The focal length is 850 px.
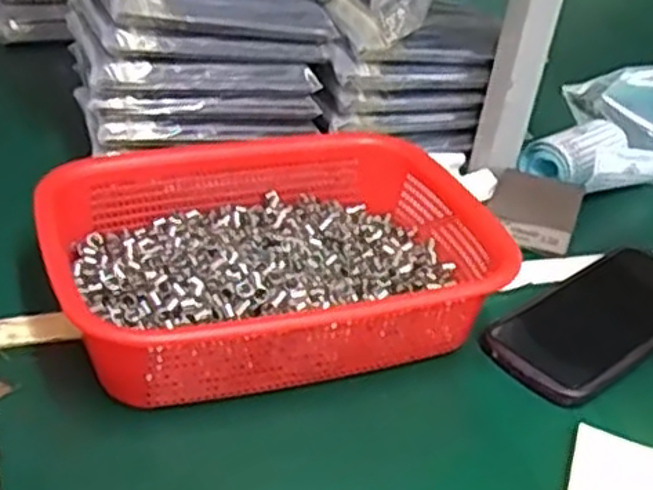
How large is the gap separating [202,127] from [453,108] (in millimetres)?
228

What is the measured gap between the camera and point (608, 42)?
5.004 feet

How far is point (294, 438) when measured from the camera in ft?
1.62

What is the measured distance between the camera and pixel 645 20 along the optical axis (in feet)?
4.96

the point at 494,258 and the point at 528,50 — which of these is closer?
the point at 494,258

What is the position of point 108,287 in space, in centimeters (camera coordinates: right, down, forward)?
(-13.6, 2.6, 52.0)

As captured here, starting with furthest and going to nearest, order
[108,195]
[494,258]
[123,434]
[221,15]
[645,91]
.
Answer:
[645,91], [221,15], [108,195], [494,258], [123,434]

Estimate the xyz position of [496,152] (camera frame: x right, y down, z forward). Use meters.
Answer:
(0.150, -0.082, 0.778)

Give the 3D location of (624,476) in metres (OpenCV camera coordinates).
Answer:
(0.164, 0.129, 0.485)

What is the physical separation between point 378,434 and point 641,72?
0.60 meters

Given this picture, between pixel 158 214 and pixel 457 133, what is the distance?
307 mm

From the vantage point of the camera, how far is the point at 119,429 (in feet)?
1.56

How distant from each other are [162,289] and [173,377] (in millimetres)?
61

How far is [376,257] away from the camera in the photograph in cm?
60.4

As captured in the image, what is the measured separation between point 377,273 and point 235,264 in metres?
0.11

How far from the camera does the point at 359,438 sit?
1.644 feet

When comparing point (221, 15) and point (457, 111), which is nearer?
point (221, 15)

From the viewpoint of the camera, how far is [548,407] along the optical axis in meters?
0.54

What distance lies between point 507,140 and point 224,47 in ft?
0.86

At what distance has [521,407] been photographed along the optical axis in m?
0.54

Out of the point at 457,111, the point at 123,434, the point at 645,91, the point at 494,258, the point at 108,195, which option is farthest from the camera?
the point at 645,91

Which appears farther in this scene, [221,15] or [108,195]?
[221,15]

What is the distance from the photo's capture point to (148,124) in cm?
68.8
